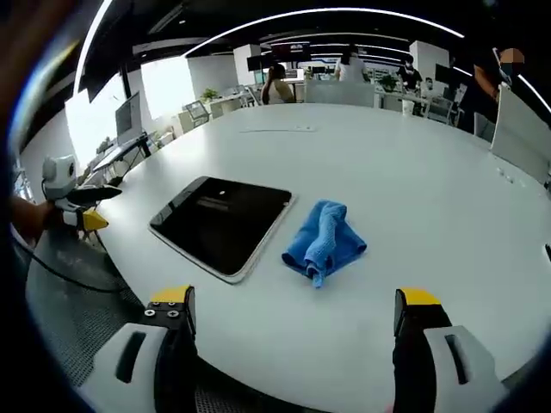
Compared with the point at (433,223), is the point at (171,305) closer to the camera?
Yep

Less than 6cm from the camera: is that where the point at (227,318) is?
Nope

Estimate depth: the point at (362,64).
About 159.6cm

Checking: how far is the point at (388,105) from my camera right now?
About 218.2cm

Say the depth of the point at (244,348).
About 12.5cm

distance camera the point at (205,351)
About 12.0cm

